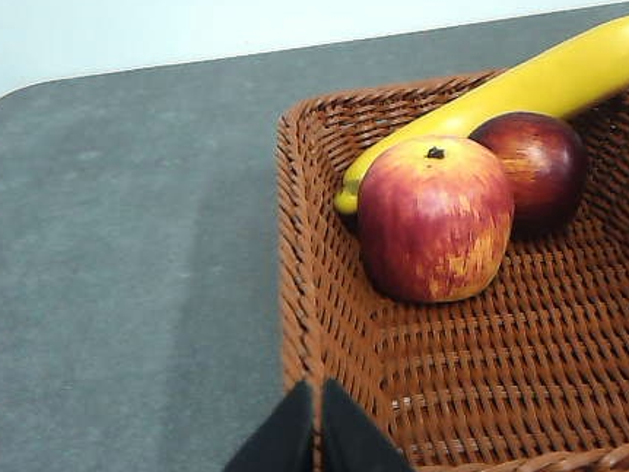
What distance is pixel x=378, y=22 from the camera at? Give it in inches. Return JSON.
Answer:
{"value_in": 26.9}
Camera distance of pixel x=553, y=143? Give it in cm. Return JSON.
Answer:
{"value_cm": 31.5}
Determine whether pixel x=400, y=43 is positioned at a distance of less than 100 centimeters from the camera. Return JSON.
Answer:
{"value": true}
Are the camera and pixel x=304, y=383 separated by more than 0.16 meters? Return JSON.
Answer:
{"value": false}
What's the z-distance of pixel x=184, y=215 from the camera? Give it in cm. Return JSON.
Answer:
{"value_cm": 42.1}
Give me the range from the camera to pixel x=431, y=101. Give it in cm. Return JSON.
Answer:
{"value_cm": 40.1}
